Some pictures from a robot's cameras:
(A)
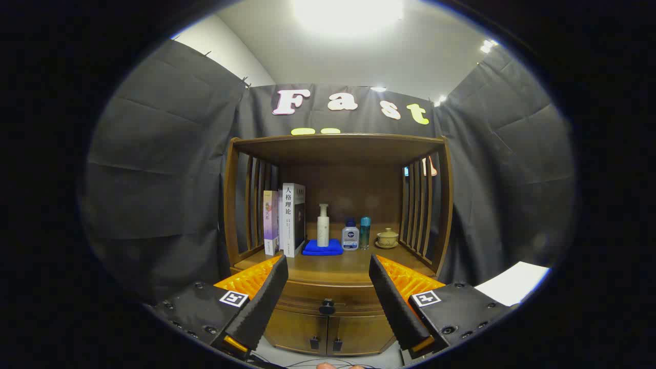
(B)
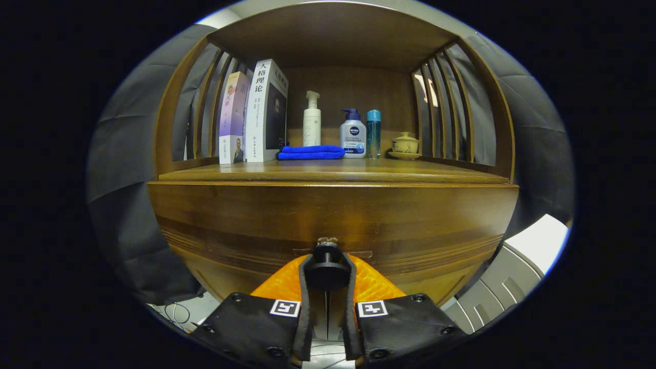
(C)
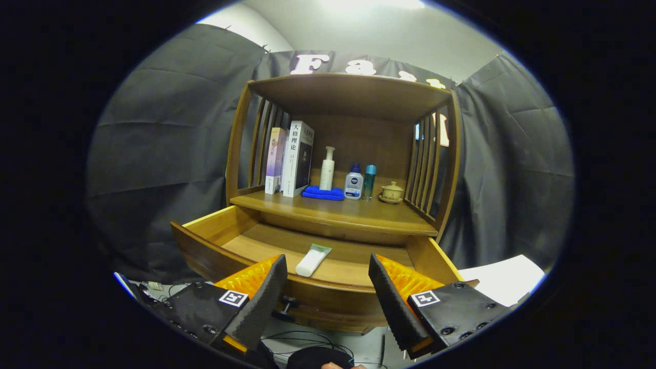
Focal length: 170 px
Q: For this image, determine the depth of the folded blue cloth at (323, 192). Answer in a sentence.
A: Seen from the camera, the folded blue cloth at (323, 192) lies at a depth of 53.9 cm.
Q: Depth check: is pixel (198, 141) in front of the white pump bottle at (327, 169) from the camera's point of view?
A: No.
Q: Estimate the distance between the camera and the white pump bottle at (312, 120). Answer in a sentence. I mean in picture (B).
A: The z-distance from the camera to the white pump bottle at (312, 120) is 35.9 cm.
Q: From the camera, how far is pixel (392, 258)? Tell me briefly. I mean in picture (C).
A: Measured from the camera, pixel (392, 258) is 38.3 cm away.
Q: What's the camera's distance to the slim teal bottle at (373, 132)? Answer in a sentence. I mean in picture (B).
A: Looking through the camera, the slim teal bottle at (373, 132) is about 37.6 cm away.
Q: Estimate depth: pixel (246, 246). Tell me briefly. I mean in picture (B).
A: The z-distance from the camera to pixel (246, 246) is 16.5 cm.
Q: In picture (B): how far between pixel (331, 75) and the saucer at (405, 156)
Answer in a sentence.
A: In the real scene, pixel (331, 75) and the saucer at (405, 156) are separated by 37.5 cm, point to point.
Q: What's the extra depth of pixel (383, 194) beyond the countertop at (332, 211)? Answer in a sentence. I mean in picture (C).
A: The front-to-back separation from the countertop at (332, 211) back to pixel (383, 194) is 17.7 cm.
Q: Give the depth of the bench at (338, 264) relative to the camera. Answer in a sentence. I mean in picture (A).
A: The bench at (338, 264) has a depth from the camera of 44.3 cm.
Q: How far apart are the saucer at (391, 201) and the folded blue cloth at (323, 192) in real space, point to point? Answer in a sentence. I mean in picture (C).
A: The distance separating the saucer at (391, 201) and the folded blue cloth at (323, 192) is roughly 24.1 cm.
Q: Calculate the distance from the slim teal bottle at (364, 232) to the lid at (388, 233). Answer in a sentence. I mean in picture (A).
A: A straight line from the slim teal bottle at (364, 232) to the lid at (388, 233) would be 9.3 cm long.
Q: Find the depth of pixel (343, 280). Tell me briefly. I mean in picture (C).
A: Pixel (343, 280) appears at a camera distance of 29.3 cm.
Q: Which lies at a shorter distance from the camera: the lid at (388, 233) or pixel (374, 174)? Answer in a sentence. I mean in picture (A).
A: Of the two, the lid at (388, 233) and pixel (374, 174), the one nearest the camera is the lid at (388, 233).
